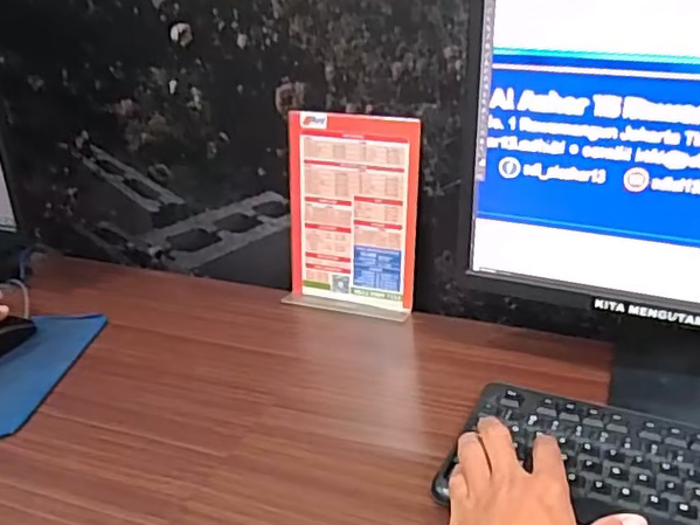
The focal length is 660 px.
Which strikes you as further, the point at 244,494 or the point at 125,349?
the point at 125,349

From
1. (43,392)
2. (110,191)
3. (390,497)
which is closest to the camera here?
(390,497)

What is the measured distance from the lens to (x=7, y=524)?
1.540ft

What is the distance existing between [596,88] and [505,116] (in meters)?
0.076

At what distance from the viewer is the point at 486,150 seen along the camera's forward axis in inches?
22.62

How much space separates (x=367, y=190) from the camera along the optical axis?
0.734m

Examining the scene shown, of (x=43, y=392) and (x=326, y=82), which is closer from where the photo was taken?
(x=43, y=392)

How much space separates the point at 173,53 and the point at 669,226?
56.1 cm

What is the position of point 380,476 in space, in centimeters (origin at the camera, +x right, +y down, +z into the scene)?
(2.4, 16.7, 50.4)

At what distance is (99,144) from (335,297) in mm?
365

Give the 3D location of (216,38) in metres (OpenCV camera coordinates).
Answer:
(-0.142, -0.242, 0.754)

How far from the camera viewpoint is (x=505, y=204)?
0.582 metres

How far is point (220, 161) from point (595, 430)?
0.528m

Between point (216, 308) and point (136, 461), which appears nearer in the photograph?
point (136, 461)

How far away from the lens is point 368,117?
716 millimetres

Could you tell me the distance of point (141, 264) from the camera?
937 mm

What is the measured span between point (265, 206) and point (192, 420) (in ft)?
1.033

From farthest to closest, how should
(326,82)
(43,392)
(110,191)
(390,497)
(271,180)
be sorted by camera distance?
(110,191) → (271,180) → (326,82) → (43,392) → (390,497)

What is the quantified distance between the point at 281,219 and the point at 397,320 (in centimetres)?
19.5

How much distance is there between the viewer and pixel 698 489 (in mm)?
440

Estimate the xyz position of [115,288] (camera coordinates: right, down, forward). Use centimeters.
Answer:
(-29.5, 3.5, 86.3)

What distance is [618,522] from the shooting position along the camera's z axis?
404 millimetres

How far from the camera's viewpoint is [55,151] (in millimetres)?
914
